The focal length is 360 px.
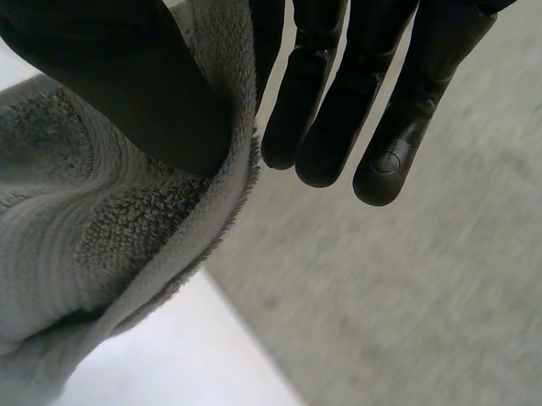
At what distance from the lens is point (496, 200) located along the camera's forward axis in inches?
24.12

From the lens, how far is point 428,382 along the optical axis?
0.617 meters

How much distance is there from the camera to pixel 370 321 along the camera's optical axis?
0.653 meters

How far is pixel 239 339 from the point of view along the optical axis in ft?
2.194

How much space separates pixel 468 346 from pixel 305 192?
1.253 feet

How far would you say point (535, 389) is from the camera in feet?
1.885

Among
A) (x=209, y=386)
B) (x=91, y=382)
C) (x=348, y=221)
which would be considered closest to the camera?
(x=91, y=382)

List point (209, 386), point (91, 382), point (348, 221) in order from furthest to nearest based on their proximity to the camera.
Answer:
point (348, 221), point (209, 386), point (91, 382)

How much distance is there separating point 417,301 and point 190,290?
1.318 feet

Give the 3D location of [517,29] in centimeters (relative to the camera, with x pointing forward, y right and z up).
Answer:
(62.6, 43.2, 30.4)

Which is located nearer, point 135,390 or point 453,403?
point 135,390

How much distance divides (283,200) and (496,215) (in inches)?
14.67

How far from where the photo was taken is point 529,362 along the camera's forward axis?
1.901 feet

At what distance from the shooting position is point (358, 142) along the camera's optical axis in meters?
0.689

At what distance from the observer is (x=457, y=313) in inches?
24.19

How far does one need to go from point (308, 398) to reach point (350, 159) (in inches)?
17.77

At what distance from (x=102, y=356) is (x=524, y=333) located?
62.7cm

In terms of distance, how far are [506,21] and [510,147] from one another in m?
0.227

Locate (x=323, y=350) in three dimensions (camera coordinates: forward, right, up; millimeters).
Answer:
(672, 97, -273)

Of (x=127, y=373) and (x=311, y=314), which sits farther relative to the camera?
(x=311, y=314)

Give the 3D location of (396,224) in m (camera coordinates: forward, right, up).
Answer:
(0.655, 0.227, -0.038)

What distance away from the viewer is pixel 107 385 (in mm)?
395
